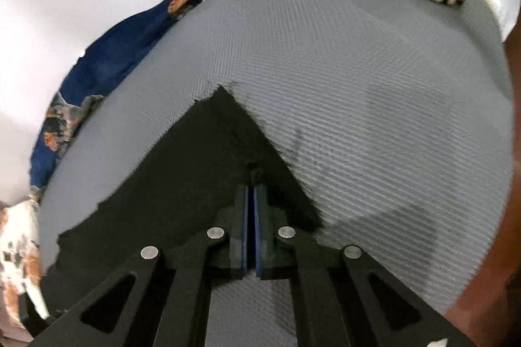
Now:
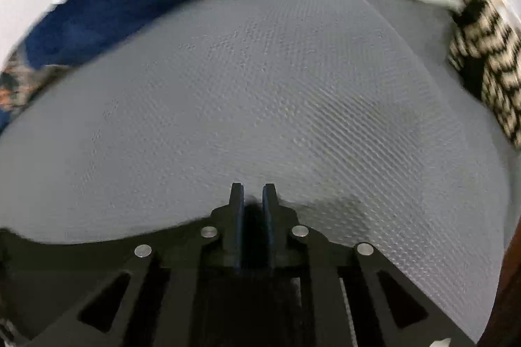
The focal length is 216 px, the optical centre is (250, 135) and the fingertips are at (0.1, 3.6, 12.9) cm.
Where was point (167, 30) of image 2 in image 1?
[164, 45]
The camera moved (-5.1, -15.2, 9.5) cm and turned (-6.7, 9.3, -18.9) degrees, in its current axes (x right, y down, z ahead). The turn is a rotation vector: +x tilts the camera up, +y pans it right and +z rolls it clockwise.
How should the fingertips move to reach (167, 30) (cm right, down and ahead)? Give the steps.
Match in image 1: (164, 45)
Lens distortion: too large to triangulate
Estimated depth ≈ 25.5 cm
Right of the camera ≈ -11.5 cm
Down from the camera ≈ -14.5 cm
Offset = (right, down, depth) - fingertips = (-11.5, -14.5, 25.5) - (0.1, 3.6, 12.9) = (-11.6, -18.1, 12.6) cm
Between the fingers? no
